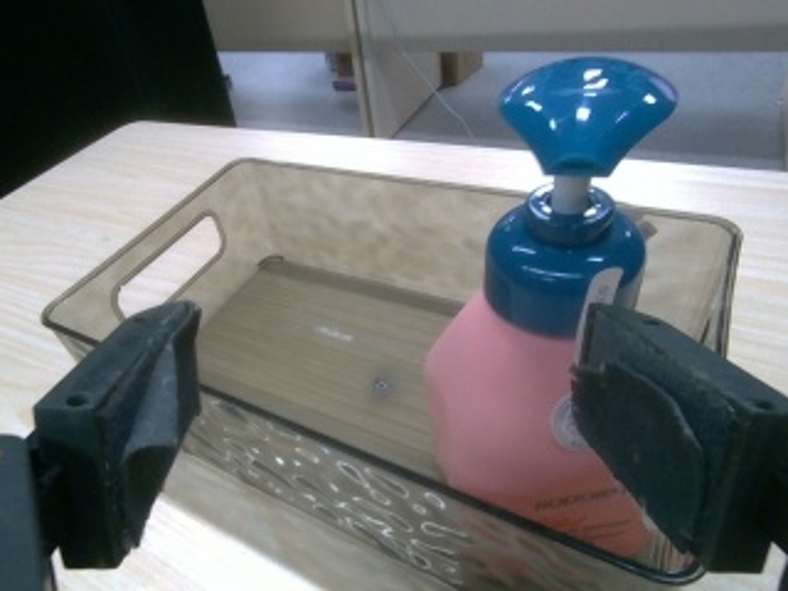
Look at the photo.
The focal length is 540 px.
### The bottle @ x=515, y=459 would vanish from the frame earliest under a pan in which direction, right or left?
left

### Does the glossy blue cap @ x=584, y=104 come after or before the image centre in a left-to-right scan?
after

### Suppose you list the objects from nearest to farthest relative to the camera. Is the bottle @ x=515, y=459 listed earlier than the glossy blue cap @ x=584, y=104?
no

